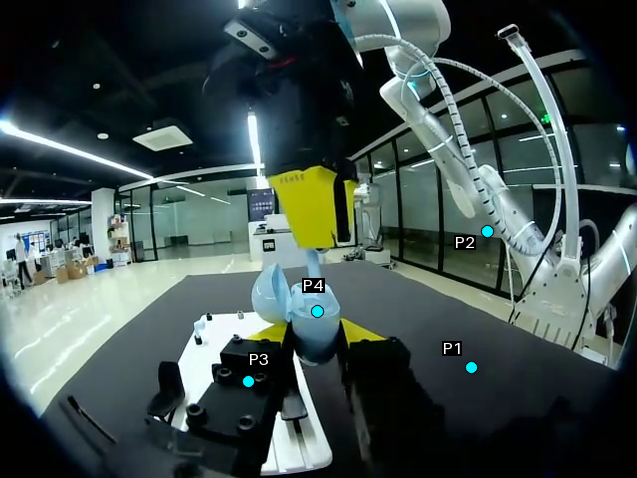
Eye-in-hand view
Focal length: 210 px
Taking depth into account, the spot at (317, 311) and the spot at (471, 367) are eight inches apart.
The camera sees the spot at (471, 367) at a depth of six inches.
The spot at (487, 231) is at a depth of seventy inches.
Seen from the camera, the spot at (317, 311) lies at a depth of four inches.
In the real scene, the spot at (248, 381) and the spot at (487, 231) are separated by ninety-nine inches, point to point.
